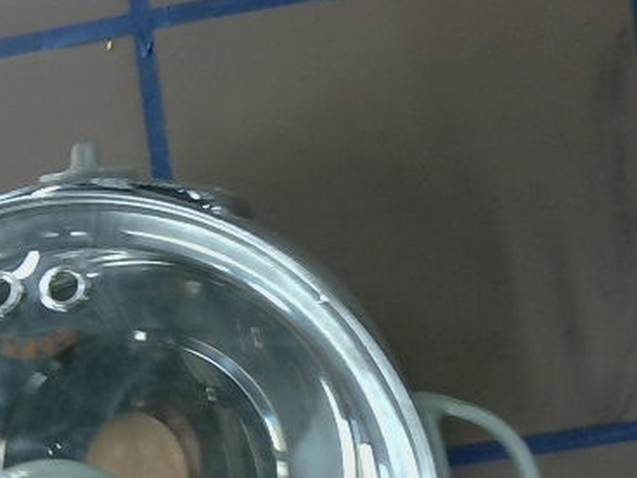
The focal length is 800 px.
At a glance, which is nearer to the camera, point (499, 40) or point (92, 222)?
point (92, 222)

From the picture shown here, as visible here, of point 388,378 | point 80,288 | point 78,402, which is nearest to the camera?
point 388,378

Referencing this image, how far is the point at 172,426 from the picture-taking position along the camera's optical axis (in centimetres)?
31.5

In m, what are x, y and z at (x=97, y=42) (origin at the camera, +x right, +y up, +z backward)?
(-0.109, 0.097, -0.395)

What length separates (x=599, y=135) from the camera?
1.292 ft

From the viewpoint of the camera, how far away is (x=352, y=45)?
1.297ft

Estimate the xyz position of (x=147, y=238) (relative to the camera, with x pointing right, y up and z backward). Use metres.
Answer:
(-0.059, 0.000, -0.275)

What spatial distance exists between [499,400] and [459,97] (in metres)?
0.147

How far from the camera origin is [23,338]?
30.1cm

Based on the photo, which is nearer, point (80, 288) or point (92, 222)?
point (92, 222)

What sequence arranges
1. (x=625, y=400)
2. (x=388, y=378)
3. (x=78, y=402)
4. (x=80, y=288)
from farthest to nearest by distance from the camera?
1. (x=625, y=400)
2. (x=78, y=402)
3. (x=80, y=288)
4. (x=388, y=378)

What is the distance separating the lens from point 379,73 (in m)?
0.395

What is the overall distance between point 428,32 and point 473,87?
3.4 cm

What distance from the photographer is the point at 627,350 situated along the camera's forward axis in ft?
1.276

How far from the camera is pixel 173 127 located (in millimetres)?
393

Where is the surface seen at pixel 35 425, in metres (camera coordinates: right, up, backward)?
(-0.115, -0.075, -0.314)

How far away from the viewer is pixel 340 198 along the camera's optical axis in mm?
392

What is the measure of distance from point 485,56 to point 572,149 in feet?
0.200

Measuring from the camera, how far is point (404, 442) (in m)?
0.264

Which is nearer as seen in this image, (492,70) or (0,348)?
(0,348)

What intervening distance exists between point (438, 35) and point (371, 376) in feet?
0.650

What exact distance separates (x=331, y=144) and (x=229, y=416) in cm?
14.5

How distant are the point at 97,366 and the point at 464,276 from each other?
179mm
